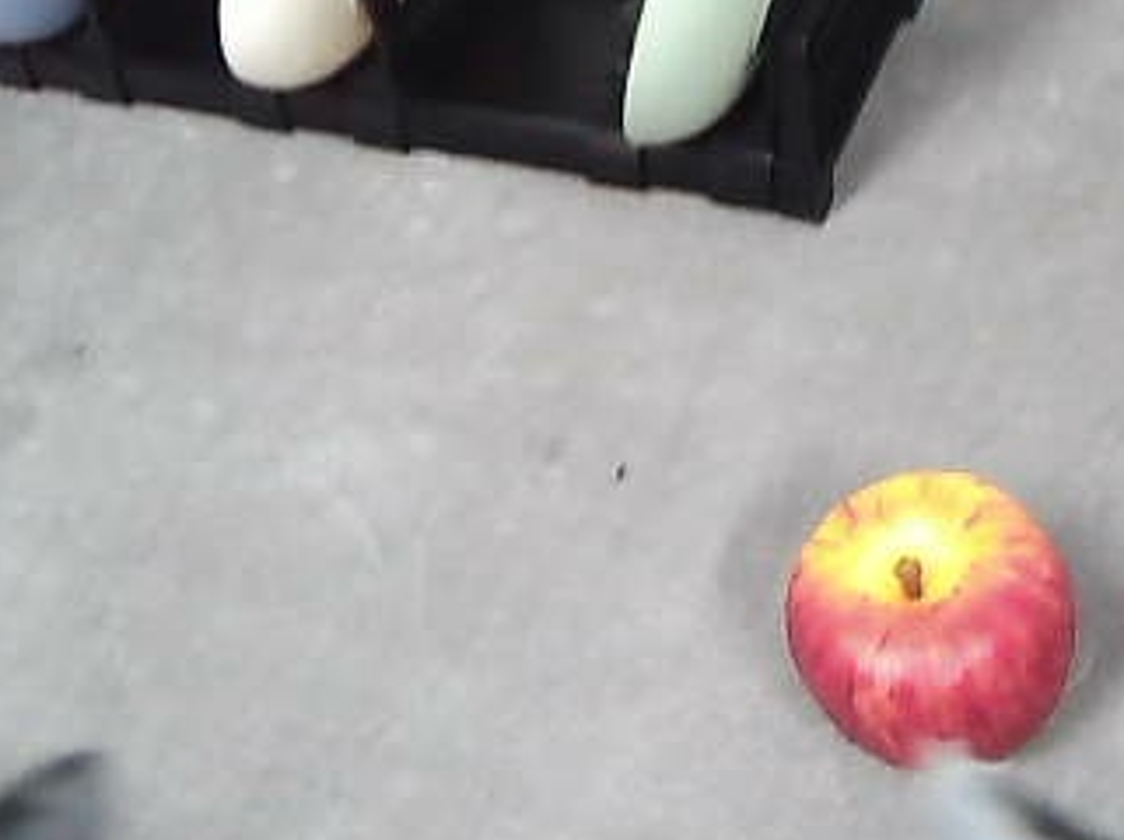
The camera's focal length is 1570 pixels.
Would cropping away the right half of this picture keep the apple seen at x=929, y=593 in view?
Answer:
No.
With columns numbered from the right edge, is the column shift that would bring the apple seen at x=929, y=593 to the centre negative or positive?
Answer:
Positive.
